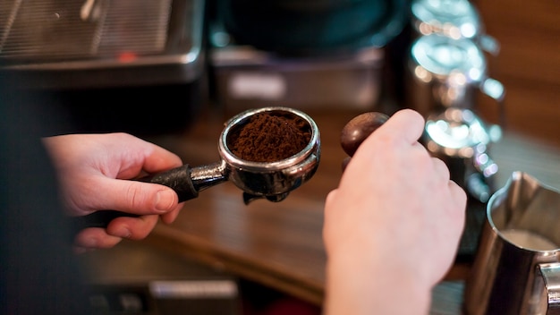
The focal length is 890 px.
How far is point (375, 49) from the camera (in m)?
0.994
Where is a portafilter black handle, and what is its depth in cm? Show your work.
Pixel: (161, 178)
Edges: (73, 227), (190, 176)
Apparent size = sqrt((190 - 73)^2 + (227 - 176)^2) = 128 px
Physical size: about 9.6 cm
Depth = focal length * physical size / apparent size = 890 * 9.6 / 128 = 66.8 cm
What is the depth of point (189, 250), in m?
0.969
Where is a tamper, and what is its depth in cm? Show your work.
Pixel: (360, 131)
Edges: (343, 169), (377, 112)
Apparent size = sqrt((377 - 343)^2 + (169 - 112)^2) = 66 px
Physical size: about 4.8 cm
Depth = focal length * physical size / apparent size = 890 * 4.8 / 66 = 64.7 cm
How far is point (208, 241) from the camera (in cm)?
95.0
